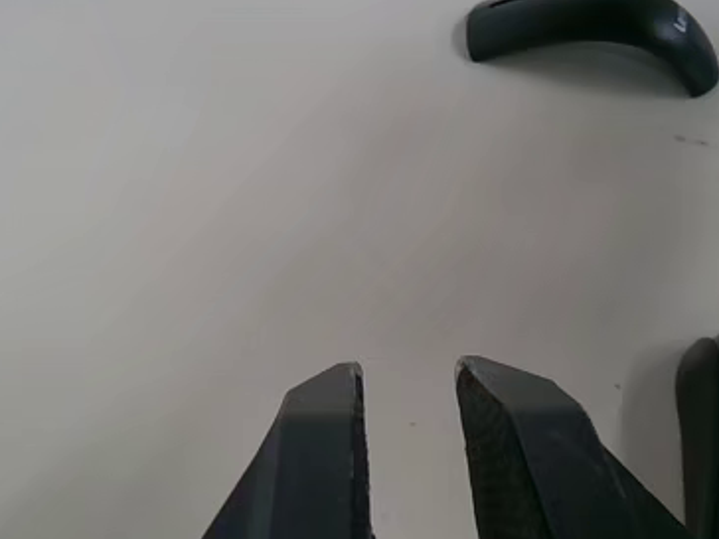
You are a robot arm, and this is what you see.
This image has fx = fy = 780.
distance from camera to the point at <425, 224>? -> about 27.2 centimeters
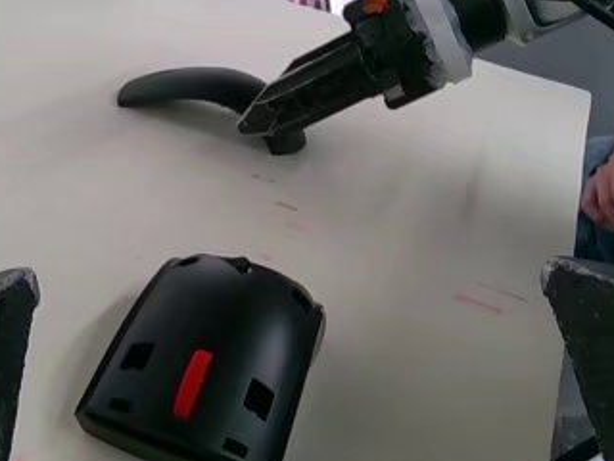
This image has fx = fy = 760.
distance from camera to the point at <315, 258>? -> about 33.2 centimeters
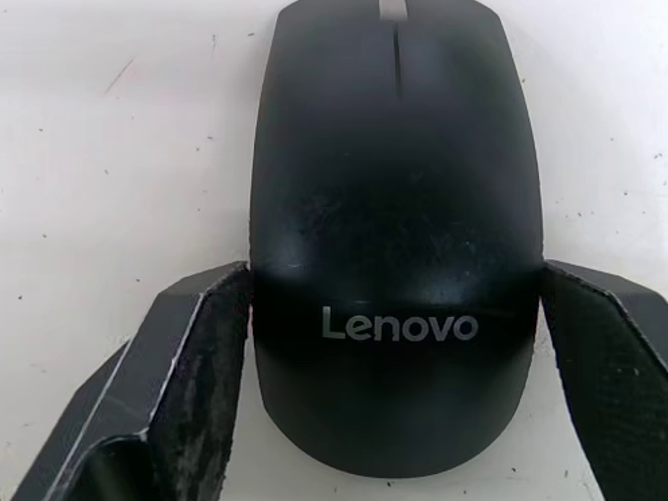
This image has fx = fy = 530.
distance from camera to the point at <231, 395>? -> about 8.8 centimeters
